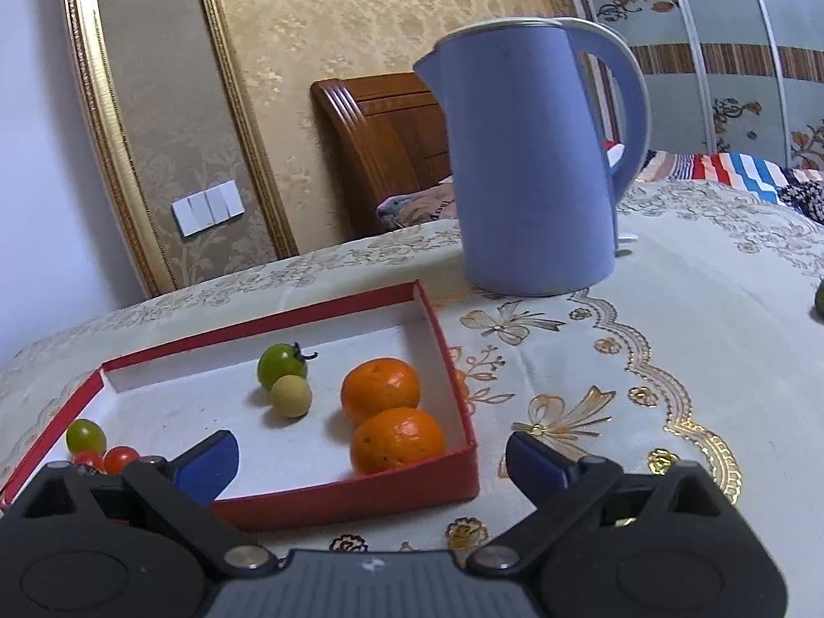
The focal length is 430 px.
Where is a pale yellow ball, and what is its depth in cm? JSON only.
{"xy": [291, 396], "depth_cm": 26.3}
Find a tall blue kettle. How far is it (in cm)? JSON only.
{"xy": [533, 158], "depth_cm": 29.9}
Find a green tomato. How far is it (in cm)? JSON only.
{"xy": [281, 364], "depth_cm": 28.5}
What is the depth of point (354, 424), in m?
0.240
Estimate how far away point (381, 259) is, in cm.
53.0
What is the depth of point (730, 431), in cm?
15.6
